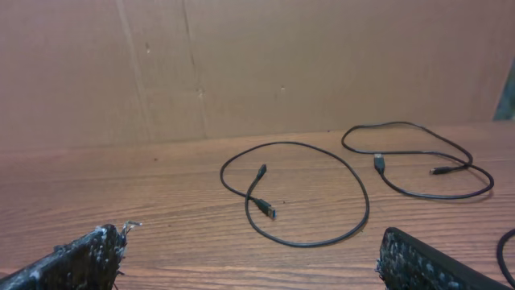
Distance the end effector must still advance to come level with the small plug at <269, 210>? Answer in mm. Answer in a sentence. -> The along-axis distance from the fingertips to the small plug at <269, 210> works out to 231 mm.
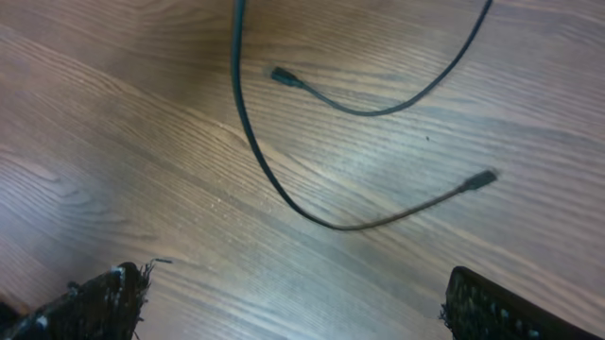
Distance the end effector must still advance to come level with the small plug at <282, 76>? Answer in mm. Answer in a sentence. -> The along-axis distance from the fingertips to the small plug at <282, 76> works out to 289 mm.
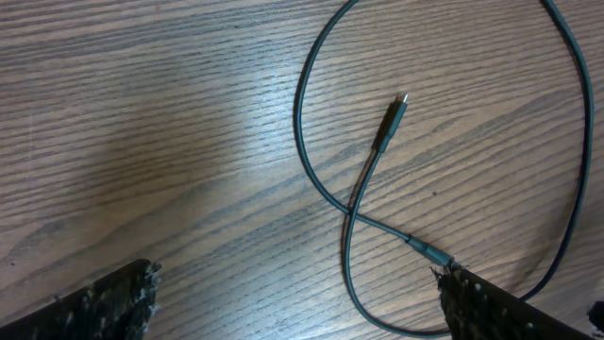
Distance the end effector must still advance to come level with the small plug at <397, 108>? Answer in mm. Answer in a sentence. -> The along-axis distance from the fingertips to the small plug at <397, 108> works out to 129 mm.
